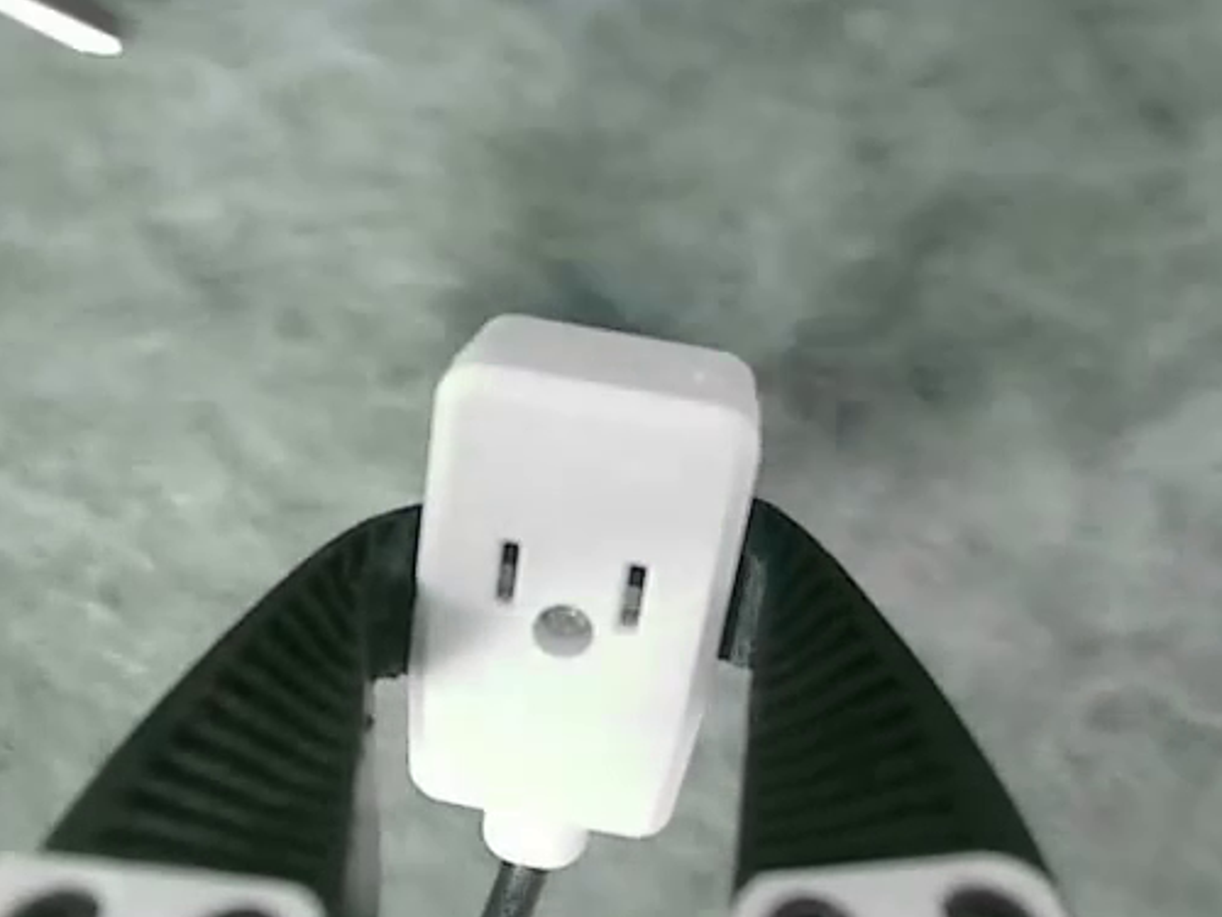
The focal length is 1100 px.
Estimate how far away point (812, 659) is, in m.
0.100
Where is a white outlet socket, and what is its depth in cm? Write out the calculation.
Location: (582, 595)
Endpoints: (416, 570), (721, 625)
Size in pixels = √((721 − 416)² + (625 − 570)²) = 310 px
Real size ≈ 3.1 cm
Distance = focal length × real size / size in pixels = 1100 × 3.1 / 310 = 11.0 cm
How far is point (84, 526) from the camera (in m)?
0.137
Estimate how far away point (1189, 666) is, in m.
0.149
